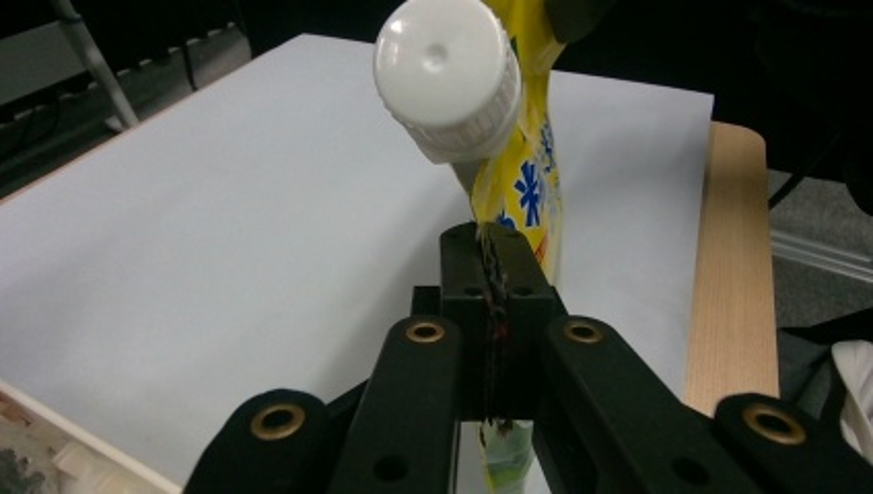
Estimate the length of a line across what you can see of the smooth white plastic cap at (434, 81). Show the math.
Actual size ≈ 2.8 cm
Endpoints: (375, 81), (519, 81)
Size in the image = 519 - 375 = 144 px
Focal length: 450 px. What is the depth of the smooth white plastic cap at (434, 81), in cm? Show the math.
Distance from the camera = focal length × actual size / size in the image = 450 × 2.8 / 144 = 8.8 cm
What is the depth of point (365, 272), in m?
0.289
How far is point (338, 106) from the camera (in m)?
0.448
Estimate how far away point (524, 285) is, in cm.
8.3
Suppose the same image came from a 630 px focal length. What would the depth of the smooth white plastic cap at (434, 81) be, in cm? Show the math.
Distance from the camera = focal length × actual size / size in the image = 630 × 2.8 / 144 = 12.2 cm
